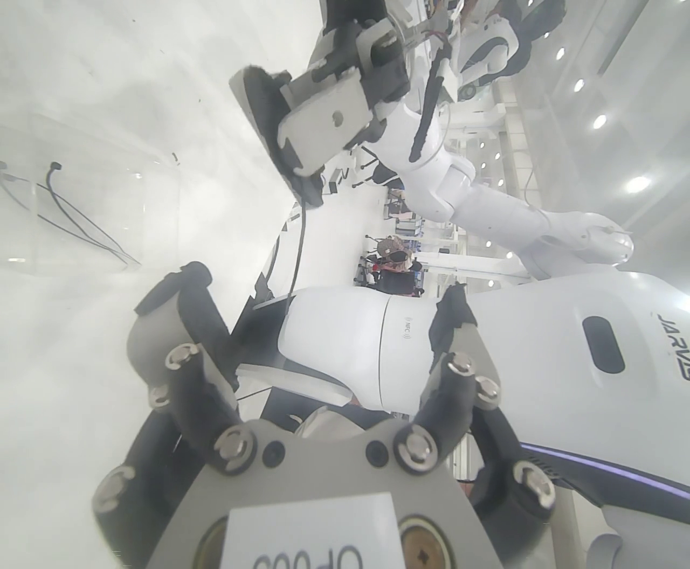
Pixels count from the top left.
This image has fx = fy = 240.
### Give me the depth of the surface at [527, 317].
about 34.3 cm

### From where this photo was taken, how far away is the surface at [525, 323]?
about 34.1 cm

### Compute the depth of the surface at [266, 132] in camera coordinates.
about 9.2 cm

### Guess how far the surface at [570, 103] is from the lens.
about 411.0 cm

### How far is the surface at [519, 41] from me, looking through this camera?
about 162.8 cm

